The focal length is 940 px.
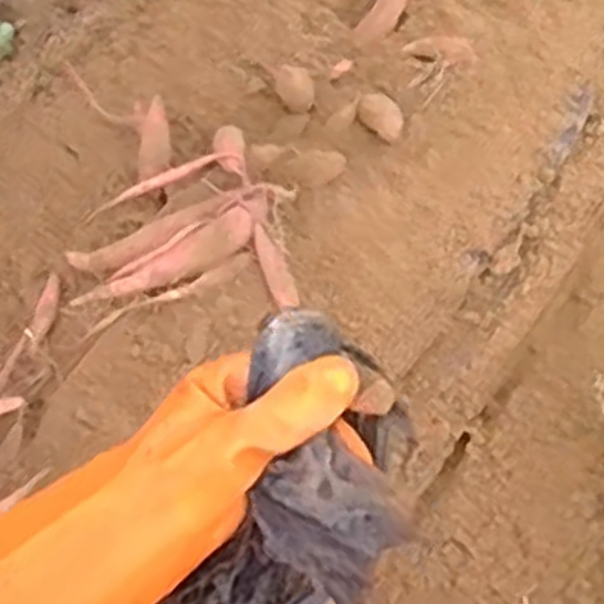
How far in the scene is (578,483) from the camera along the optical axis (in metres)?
1.435

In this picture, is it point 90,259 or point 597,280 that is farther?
point 597,280

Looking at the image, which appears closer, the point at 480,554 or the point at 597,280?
the point at 480,554

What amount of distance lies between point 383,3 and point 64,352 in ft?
2.648

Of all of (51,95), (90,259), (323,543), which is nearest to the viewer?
(323,543)

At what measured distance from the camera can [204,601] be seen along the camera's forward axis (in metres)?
0.474

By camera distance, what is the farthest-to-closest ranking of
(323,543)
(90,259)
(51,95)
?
(51,95), (90,259), (323,543)

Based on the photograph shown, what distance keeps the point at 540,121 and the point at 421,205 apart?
28.2cm

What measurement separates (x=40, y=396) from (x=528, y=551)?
726mm

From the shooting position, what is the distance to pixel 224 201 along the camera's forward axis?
4.601 ft

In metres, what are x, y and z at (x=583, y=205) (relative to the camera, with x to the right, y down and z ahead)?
(0.483, -0.169, 1.657)

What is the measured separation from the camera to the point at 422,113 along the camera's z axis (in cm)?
157.0

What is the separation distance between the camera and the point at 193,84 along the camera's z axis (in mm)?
1552

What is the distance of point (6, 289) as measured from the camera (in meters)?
1.381

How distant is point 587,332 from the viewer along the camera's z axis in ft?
5.284

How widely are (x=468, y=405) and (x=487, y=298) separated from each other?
0.178 m

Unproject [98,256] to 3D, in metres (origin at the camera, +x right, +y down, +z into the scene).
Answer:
(-0.303, -0.069, 1.384)

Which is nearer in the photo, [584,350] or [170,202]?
[170,202]

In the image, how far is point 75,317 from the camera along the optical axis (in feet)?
4.345

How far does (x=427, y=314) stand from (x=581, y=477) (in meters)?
0.326

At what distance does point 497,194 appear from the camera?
1.606 metres

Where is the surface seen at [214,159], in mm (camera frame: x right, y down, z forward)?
(-132, -216, 1408)

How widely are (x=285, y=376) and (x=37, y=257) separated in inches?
40.29
